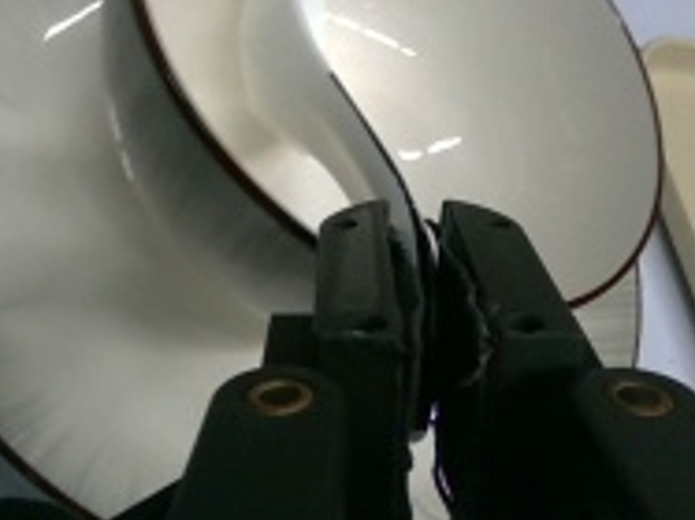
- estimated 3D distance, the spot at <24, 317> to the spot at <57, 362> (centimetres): 1.1
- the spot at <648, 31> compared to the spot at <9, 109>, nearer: spot at <9, 109>
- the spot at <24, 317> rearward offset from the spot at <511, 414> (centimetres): 7.2
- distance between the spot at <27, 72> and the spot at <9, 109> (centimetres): 1.0
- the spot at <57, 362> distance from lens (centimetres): 15.0
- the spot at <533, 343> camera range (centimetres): 7.9
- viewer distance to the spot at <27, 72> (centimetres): 17.3
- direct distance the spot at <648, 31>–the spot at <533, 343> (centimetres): 28.2
